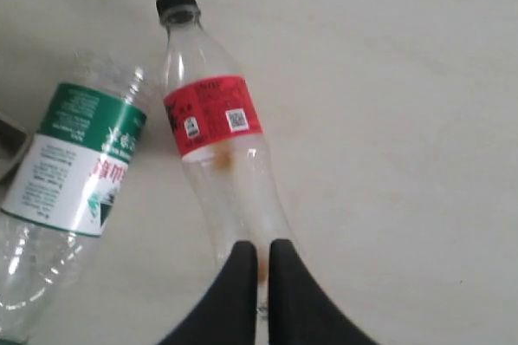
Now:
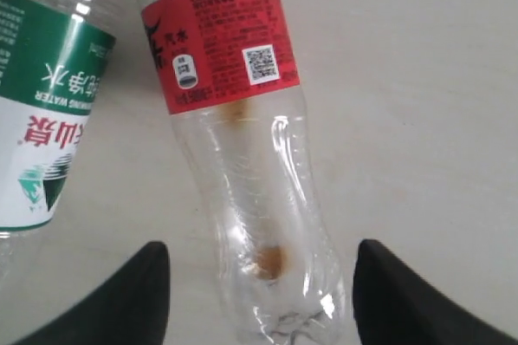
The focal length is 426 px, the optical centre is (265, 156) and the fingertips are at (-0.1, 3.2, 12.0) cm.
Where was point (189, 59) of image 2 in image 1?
[193, 119]
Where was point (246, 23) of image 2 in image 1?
[227, 98]
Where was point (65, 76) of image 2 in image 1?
[118, 135]
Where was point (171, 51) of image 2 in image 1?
[183, 117]
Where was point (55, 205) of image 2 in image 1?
[104, 224]
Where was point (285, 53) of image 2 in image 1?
[251, 114]
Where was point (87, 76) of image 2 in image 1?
[130, 137]
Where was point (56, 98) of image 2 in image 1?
[113, 149]
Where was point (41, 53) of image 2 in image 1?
[106, 121]
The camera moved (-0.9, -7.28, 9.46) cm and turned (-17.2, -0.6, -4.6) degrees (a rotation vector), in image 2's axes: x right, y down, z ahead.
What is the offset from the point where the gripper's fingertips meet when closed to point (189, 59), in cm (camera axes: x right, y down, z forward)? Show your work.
Same point in image 1: (193, 119)
Lens distortion: small
Without the rotation = (193, 119) rotated by (17.2, 0.6, 4.6) degrees = (201, -23)
Disparity in y = -23 - 59 = -82 px
Pixels from centre = -23 - 156 = -179 px
Depth = (focal length × move down - pixels from centre × move ahead) / disparity = (426 × (-7.28) - (-179) × 9.46) / (-82) = (-3101.28 - (-1693.34)) / (-82) = -1407.94 / (-82) = 17.2 cm
Right of the camera = (x - centre x) × depth / focal length = (189 - 265) × 17.2 / 426 = -3.1 cm
Down from the camera = (y - centre y) × depth / focal length = (59 - 156) × 17.2 / 426 = -3.9 cm
From the fingertips = (right, down, depth) - fingertips = (-3.1, -3.9, 17.2) - (-0.1, 3.2, 12.0) = (-3.0, -7.1, 5.2) cm
Between the fingers? no
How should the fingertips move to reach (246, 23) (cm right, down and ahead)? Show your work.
Same point in image 1: (227, 98)
Lens distortion: small
Without the rotation = (227, 98) rotated by (17.2, 0.6, 4.6) degrees = (239, -45)
Disparity in y = -45 - 23 = -68 px
Pixels from centre = -45 - 156 = -201 px
Depth = (focal length × move down - pixels from centre × move ahead) / disparity = (426 × (-7.28) - (-201) × 9.46) / (-68) = (-3101.28 - (-1901.46)) / (-68) = -1199.82 / (-68) = 17.6 cm
Right of the camera = (x - centre x) × depth / focal length = (246 - 265) × 17.6 / 426 = -0.8 cm
Down from the camera = (y - centre y) × depth / focal length = (23 - 156) × 17.6 / 426 = -5.5 cm
From the fingertips = (right, down, depth) - fingertips = (-0.8, -5.5, 17.6) - (-0.1, 3.2, 12.0) = (-0.7, -8.7, 5.6) cm
Between the fingers? no
